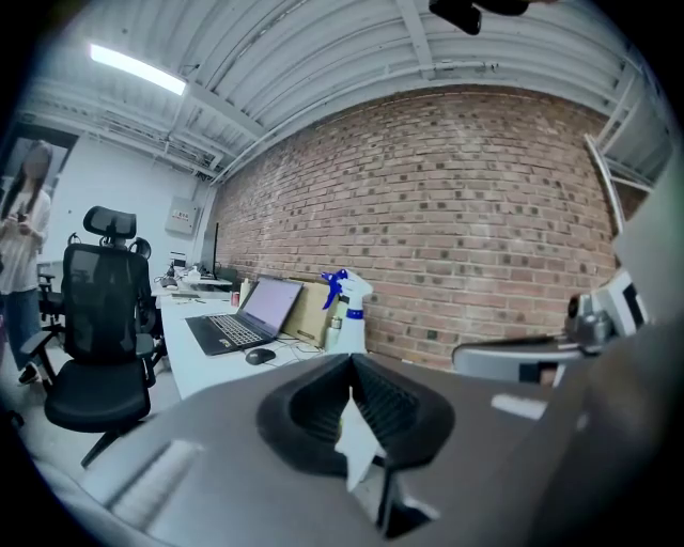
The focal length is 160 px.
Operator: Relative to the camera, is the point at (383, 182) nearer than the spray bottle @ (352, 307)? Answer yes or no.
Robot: no
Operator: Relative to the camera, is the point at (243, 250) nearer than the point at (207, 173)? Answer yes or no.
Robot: yes
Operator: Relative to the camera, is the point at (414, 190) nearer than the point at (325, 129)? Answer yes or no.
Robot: yes
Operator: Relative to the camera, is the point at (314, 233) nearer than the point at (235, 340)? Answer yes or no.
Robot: no
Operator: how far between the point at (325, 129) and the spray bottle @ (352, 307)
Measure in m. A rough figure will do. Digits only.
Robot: 1.54
